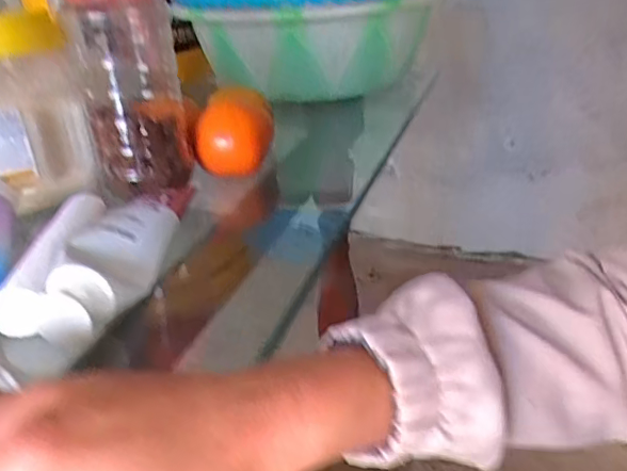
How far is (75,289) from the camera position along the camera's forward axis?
30.7 centimetres

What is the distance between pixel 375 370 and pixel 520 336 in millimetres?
82

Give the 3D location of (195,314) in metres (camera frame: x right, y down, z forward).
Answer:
(-0.130, 0.088, 0.655)

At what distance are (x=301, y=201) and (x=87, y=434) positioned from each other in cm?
57.6

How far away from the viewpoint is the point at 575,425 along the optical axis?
29.8 cm

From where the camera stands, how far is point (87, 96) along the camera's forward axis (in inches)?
18.00

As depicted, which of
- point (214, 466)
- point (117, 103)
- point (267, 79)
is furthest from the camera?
point (267, 79)

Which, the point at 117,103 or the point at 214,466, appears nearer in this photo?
the point at 214,466

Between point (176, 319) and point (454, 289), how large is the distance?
44.8 centimetres

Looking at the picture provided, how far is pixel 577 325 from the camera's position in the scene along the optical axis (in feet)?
0.981

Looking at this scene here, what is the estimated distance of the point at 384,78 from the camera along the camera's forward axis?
2.539 feet

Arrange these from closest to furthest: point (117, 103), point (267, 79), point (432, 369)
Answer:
point (432, 369)
point (117, 103)
point (267, 79)

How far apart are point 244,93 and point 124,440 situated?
16.06 inches

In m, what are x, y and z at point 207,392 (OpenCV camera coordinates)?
(-0.039, 0.058, 0.218)

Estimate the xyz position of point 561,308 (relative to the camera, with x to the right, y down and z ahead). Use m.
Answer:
(0.125, 0.037, 0.299)

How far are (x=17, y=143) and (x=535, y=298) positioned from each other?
1.237ft

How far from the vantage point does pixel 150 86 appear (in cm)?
49.0

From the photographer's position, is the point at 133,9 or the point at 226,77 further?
the point at 226,77

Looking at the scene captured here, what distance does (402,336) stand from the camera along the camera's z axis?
260 millimetres

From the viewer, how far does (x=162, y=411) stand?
205 mm

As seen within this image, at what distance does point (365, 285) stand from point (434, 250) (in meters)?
0.317

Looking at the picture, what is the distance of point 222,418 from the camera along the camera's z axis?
20.8 cm
